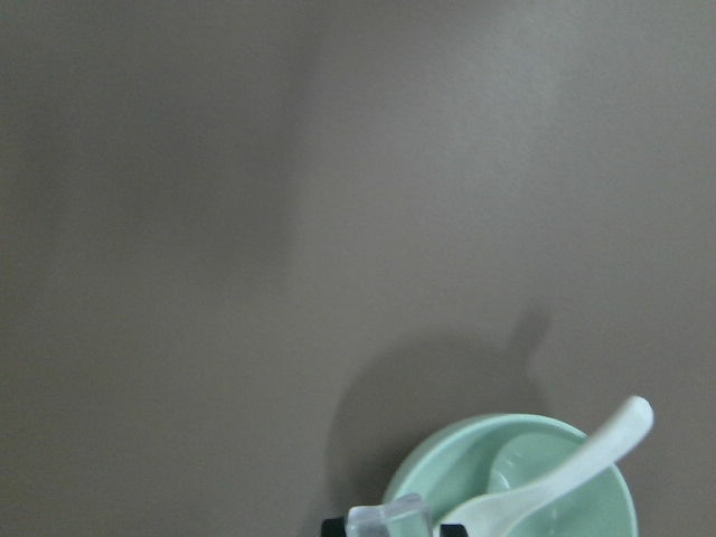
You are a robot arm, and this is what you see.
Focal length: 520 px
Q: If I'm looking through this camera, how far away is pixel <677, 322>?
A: Estimated at 33.3 centimetres.
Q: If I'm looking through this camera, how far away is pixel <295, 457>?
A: Estimated at 27.7 centimetres.
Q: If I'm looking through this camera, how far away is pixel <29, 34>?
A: Estimated at 25.1 centimetres.
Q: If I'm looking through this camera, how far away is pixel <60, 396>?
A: Estimated at 25.3 centimetres.
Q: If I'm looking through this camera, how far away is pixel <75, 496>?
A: Estimated at 25.3 centimetres.
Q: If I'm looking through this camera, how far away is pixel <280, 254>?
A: Estimated at 27.8 centimetres.
